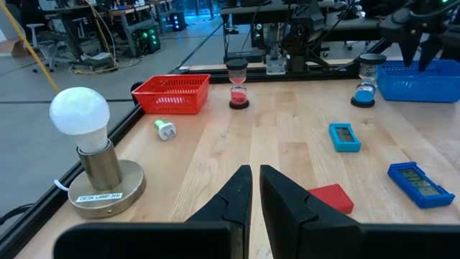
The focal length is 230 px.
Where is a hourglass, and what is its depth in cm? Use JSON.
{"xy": [363, 101], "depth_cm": 47.7}
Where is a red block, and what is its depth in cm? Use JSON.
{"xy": [329, 193], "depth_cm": 27.9}
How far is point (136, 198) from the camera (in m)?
0.318
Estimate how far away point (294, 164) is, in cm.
35.3
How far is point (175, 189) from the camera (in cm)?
33.1
